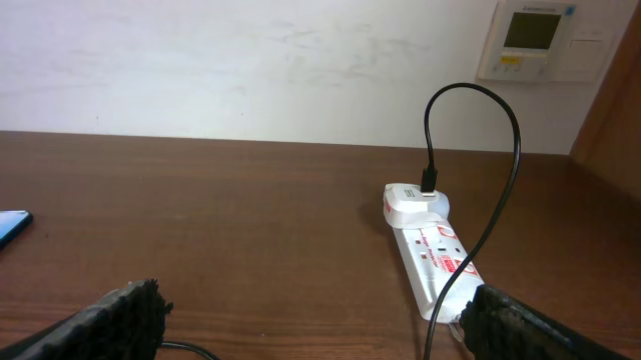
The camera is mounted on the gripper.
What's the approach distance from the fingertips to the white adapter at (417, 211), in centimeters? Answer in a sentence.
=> Ignoring sideways offset, the white adapter at (417, 211) is ahead of the fingertips along the gripper's pointing direction by 23 centimeters.
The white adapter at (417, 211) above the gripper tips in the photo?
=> Yes.
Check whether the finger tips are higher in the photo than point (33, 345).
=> Yes.
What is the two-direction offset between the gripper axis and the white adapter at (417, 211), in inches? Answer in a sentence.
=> To line the gripper up with the white adapter at (417, 211) in its own frame, it should move 4 inches to the right and 4 inches down.
